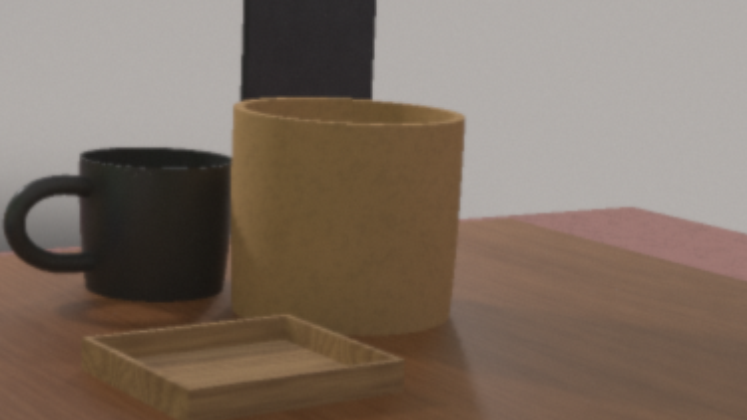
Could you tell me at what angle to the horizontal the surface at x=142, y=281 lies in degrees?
83

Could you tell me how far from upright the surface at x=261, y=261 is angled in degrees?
2

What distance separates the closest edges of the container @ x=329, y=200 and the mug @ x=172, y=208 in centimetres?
0.6

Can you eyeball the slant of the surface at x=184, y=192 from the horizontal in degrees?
89

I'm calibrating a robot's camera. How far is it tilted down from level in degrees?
10

